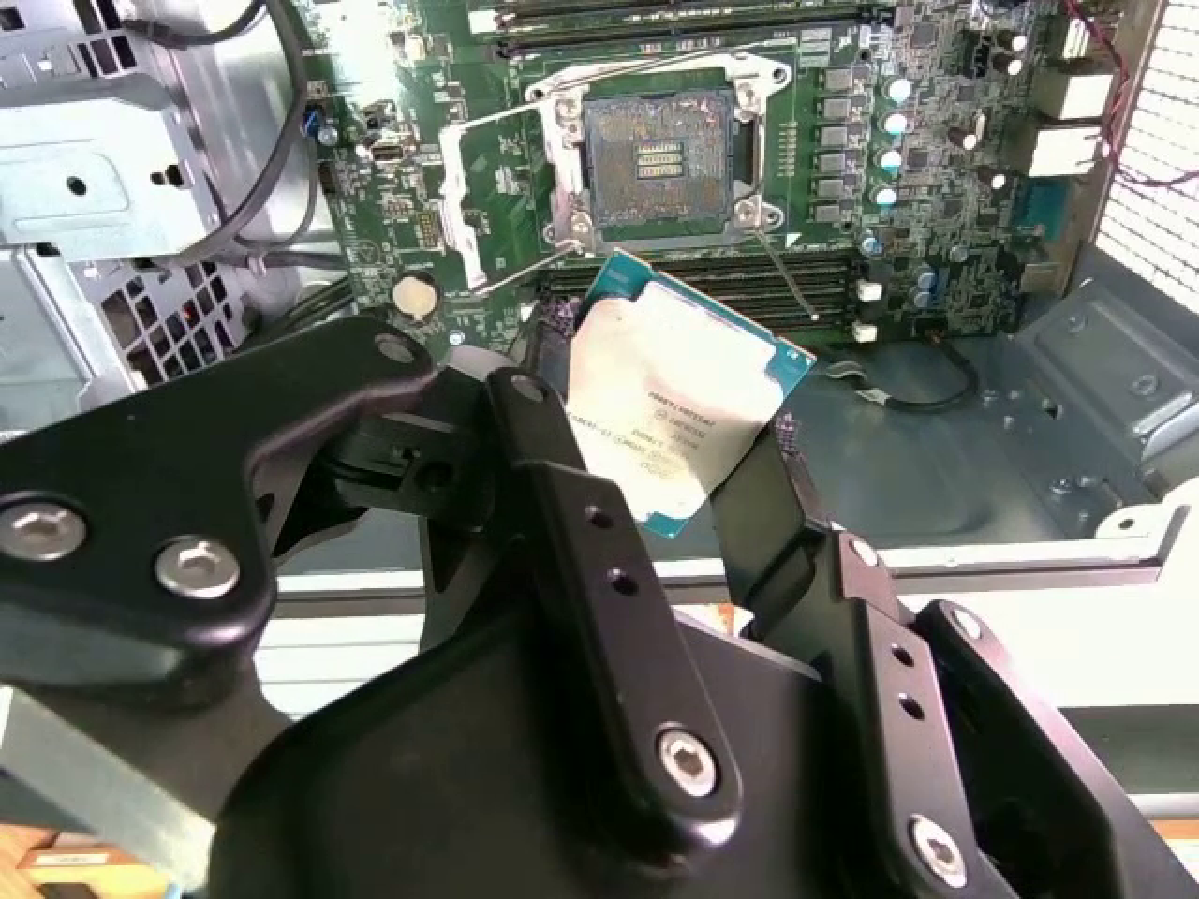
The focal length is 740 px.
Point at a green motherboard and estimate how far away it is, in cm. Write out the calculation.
Pixel: (739, 141)
Edges: (321, 177), (1074, 177)
Size in pixels = 1074 - 321 = 753 px
Physical size ~ 30.5 cm
Depth = focal length * physical size / size in pixels = 740 * 30.5 / 753 = 30.0 cm
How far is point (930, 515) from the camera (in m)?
0.251
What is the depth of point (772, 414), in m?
0.148
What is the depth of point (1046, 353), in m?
0.275
